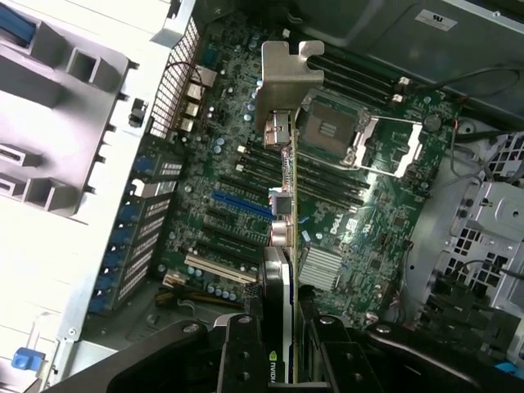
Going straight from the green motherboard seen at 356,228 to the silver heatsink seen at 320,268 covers seven centimetres.
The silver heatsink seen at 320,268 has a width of four centimetres.
